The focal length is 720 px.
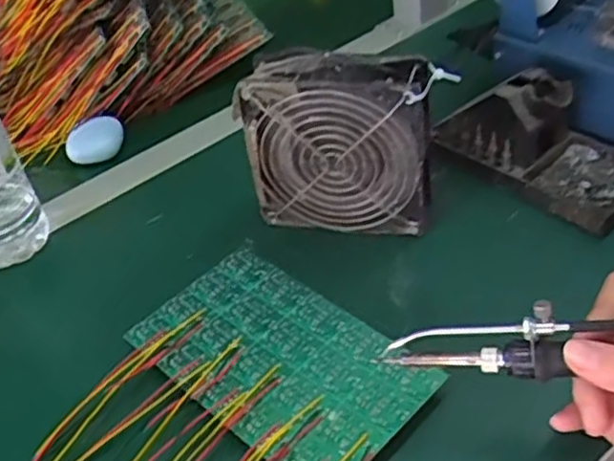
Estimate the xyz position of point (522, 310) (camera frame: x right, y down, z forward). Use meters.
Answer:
(0.162, 0.060, 0.539)

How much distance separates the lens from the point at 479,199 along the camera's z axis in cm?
51.4

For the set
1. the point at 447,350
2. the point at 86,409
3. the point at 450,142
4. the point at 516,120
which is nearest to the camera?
the point at 447,350

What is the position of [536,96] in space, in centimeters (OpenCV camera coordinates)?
(15.7, -9.2, 49.5)

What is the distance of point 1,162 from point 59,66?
241mm

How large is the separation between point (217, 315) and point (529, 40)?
321 millimetres

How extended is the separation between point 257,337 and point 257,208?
125 millimetres

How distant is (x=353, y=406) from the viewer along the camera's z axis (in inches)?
15.54

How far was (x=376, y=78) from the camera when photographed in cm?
46.0

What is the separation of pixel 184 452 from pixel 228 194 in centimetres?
21.0

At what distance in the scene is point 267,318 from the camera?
45.0cm

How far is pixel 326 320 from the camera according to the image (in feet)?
1.46

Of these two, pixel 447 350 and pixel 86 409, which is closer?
pixel 447 350

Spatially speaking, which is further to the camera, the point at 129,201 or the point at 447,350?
the point at 129,201

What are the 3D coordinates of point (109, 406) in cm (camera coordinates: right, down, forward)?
(-11.4, 10.1, 41.3)

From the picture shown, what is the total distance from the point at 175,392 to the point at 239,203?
0.554ft

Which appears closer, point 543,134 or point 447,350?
point 447,350

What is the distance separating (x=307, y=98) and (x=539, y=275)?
0.21 m

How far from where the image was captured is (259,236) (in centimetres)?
55.1

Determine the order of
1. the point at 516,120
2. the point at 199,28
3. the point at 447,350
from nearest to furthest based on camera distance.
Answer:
the point at 447,350 < the point at 516,120 < the point at 199,28

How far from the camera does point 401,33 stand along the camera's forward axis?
75.3 cm

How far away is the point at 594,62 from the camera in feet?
1.72

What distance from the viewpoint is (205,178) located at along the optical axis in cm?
53.9
